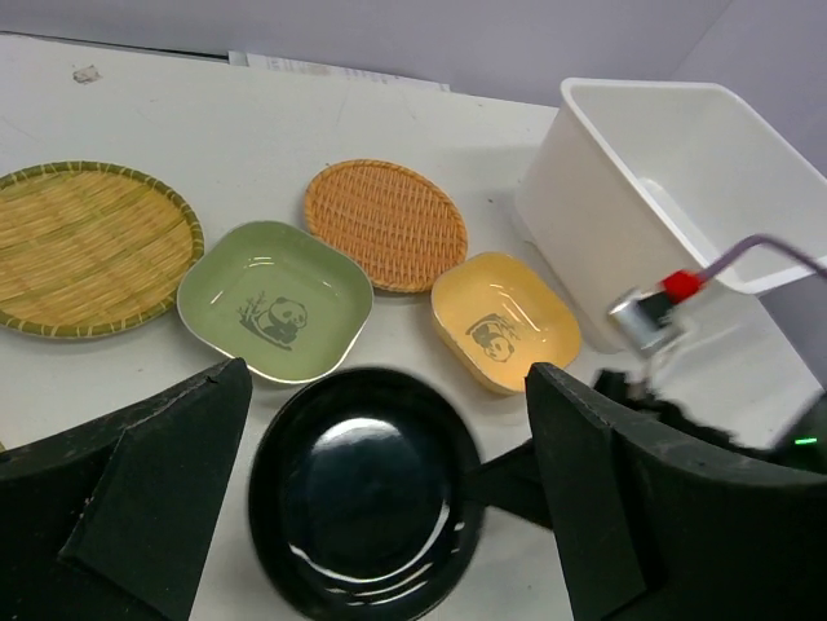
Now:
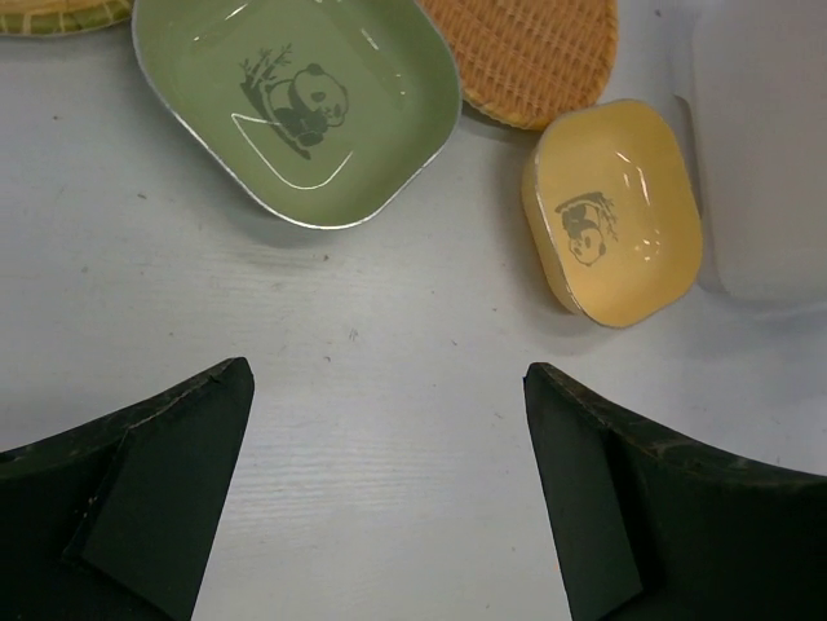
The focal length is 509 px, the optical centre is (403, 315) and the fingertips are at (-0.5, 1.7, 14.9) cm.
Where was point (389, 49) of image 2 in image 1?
[320, 274]
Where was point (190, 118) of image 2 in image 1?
[216, 344]
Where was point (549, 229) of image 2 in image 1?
[457, 343]
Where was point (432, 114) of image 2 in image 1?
[357, 300]
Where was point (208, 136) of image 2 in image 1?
[227, 350]
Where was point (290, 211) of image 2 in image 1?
[283, 377]
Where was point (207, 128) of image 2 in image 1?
[226, 349]
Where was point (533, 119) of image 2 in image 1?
[425, 284]
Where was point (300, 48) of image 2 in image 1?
[269, 291]
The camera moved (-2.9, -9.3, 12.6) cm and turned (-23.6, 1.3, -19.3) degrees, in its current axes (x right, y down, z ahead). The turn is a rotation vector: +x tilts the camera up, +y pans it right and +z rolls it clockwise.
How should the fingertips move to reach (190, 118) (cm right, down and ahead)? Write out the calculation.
In image 1: (216, 344)
Lens distortion: small
Without the rotation = (216, 344) rotated by (23.6, -1.3, 19.3) degrees = (224, 55)
Shift in y = 55 - 118 = -63 px
Pixels from centre = 55 - 315 = -260 px
Depth = (focal length · move down - pixels from centre · move ahead) / shift = (509 · (-9.3) - (-260) · 12.6) / (-63) = (-4733.7 - (-3276)) / (-63) = -1457.7 / (-63) = 23.1 cm
Right of the camera = (x - centre x) · depth / focal length = (190 - 403) · 23.1 / 509 = -9.7 cm
Down from the camera = (y - centre y) · depth / focal length = (118 - 315) · 23.1 / 509 = -8.9 cm
From the fingertips = (right, down, depth) - fingertips = (-9.7, -8.9, 23.1) - (-0.5, 1.7, 14.9) = (-9.2, -10.6, 8.2) cm
Between the fingers? no
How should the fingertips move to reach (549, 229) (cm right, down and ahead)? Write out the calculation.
In image 1: (457, 343)
Lens distortion: small
Without the rotation = (457, 343) rotated by (23.6, -1.3, 19.3) degrees = (472, 146)
Shift in y = 146 - 229 = -83 px
Pixels from centre = 146 - 315 = -169 px
Depth = (focal length · move down - pixels from centre · move ahead) / shift = (509 · (-9.3) - (-169) · 12.6) / (-83) = (-4733.7 - (-2129.4)) / (-83) = -2604.3 / (-83) = 31.4 cm
Right of the camera = (x - centre x) · depth / focal length = (549 - 403) · 31.4 / 509 = 9.0 cm
Down from the camera = (y - centre y) · depth / focal length = (229 - 315) · 31.4 / 509 = -5.3 cm
From the fingertips = (right, down, depth) - fingertips = (9.0, -5.3, 31.4) - (-0.5, 1.7, 14.9) = (9.5, -7.0, 16.5) cm
Between the fingers? no
